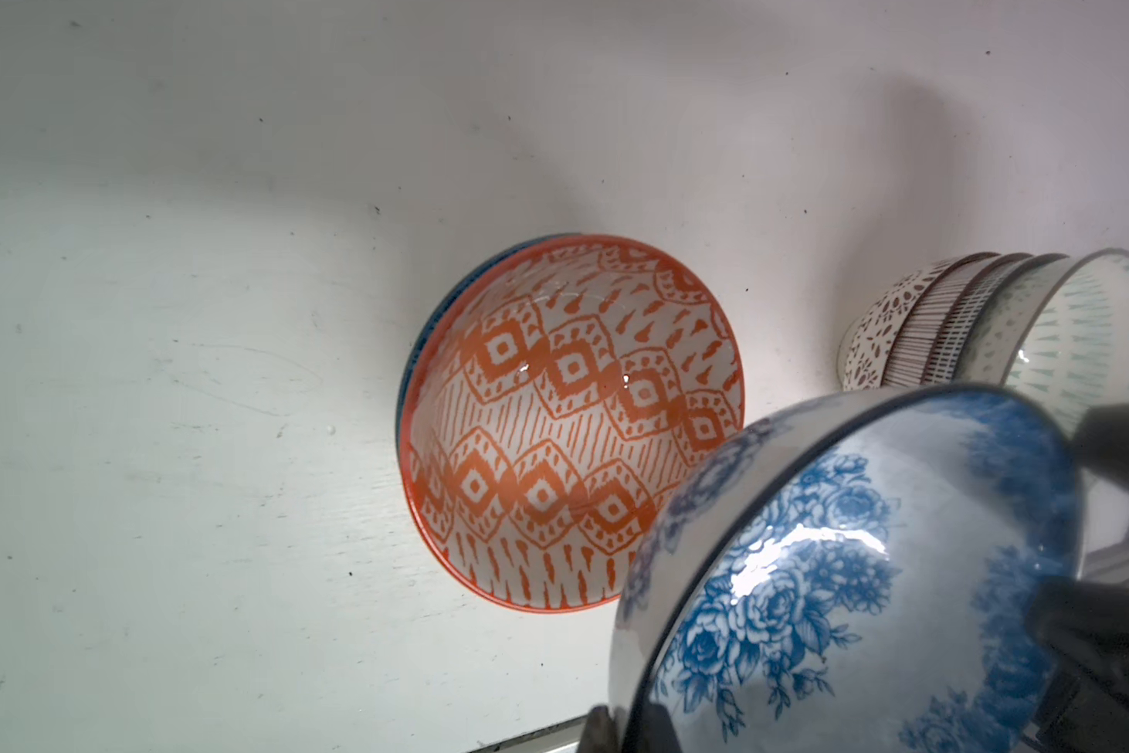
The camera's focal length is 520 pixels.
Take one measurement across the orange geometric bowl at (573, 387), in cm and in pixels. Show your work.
True size ≈ 11.2 cm
Edges: (444, 565), (671, 257)
Size in pixels = sqrt((671 - 444)^2 + (565 - 257)^2) = 383 px
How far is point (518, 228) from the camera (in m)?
0.207
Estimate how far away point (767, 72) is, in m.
0.232
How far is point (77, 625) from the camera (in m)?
0.180
